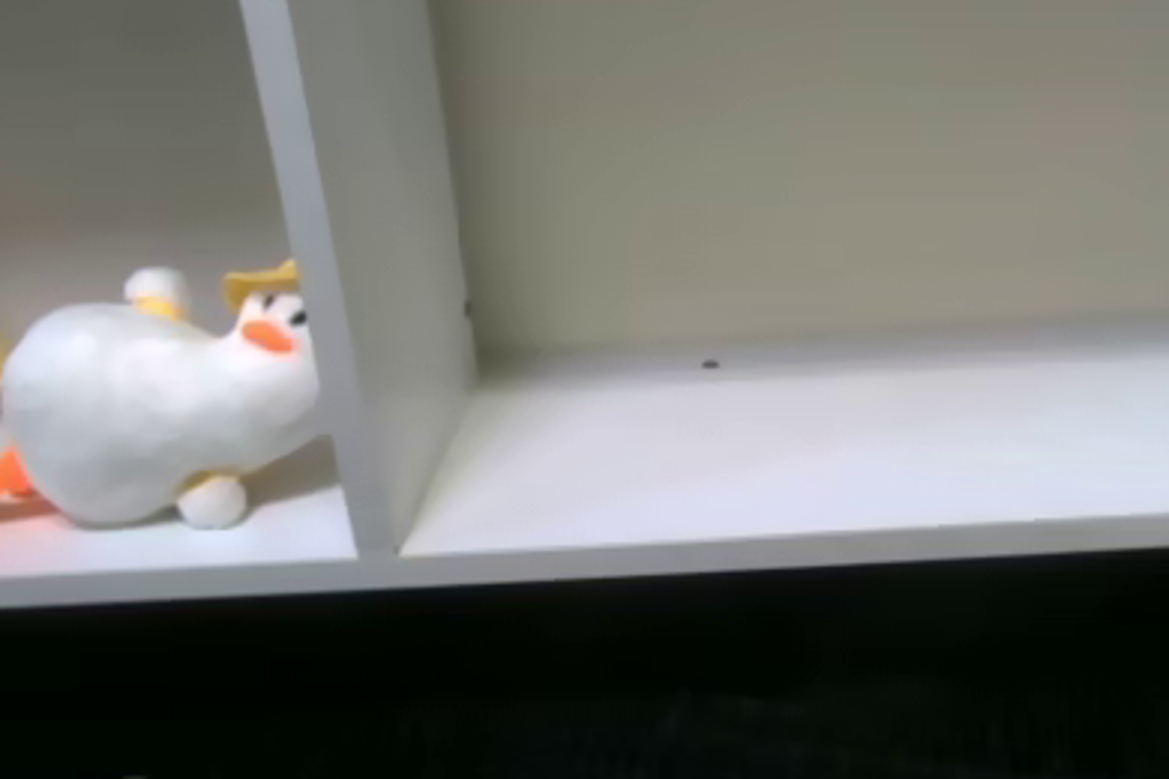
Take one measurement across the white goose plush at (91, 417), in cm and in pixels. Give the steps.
True span ~ 7.3 cm
Edges: (86, 306), (96, 522)
Span in the image = sqrt((96 - 86)**2 + (522 - 306)**2) = 216 px
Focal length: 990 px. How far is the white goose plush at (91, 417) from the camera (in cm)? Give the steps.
Distance from the camera = focal length * true span / span in the image = 990 * 7.3 / 216 = 33.5 cm
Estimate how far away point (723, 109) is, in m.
0.435
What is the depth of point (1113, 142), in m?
0.448
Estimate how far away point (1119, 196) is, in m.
0.459
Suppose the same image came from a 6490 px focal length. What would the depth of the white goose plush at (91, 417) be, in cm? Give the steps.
Distance from the camera = focal length * true span / span in the image = 6490 * 7.3 / 216 = 219.3 cm
